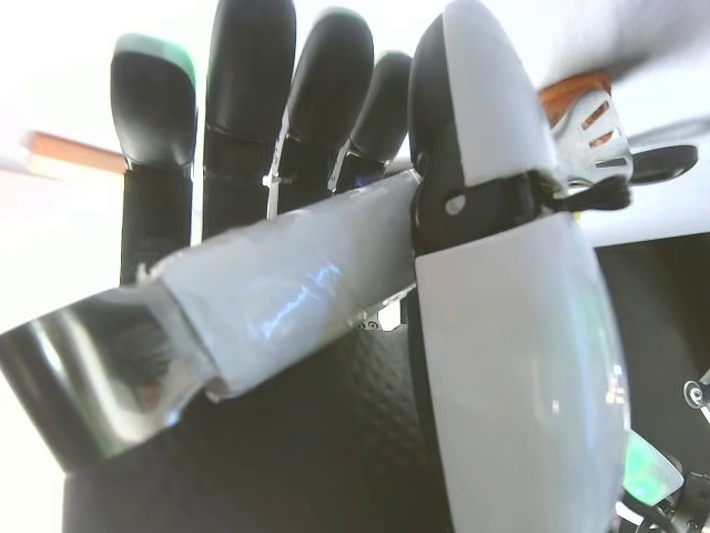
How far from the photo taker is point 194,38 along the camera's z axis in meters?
0.14

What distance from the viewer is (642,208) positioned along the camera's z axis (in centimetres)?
36.9

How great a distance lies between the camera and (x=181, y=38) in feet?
0.46

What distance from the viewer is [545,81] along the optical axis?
168mm

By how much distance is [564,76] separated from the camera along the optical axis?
16.3 cm

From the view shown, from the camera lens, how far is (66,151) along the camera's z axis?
212mm

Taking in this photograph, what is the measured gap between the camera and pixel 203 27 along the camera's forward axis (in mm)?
134
